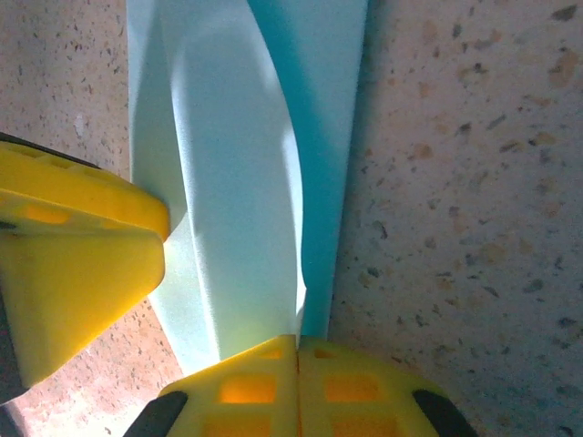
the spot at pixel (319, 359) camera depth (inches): 3.0
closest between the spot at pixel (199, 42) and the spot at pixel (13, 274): spot at pixel (13, 274)
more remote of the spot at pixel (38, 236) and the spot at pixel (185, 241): spot at pixel (185, 241)
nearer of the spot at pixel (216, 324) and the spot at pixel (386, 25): spot at pixel (386, 25)
